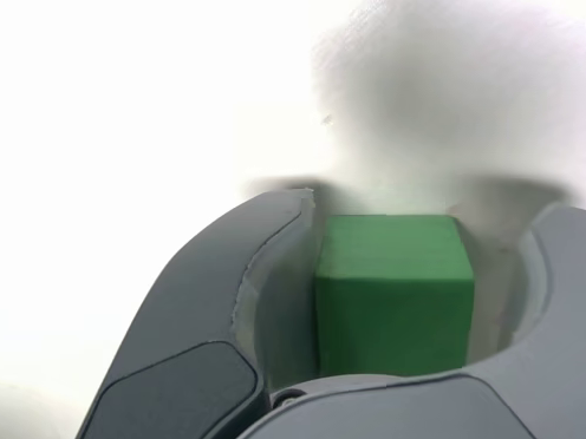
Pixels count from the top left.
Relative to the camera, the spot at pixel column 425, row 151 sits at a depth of 5.5 in.
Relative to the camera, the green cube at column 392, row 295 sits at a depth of 4.6 in.
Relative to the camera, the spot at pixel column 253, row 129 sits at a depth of 5.7 in.
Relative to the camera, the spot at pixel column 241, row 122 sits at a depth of 5.7 in.
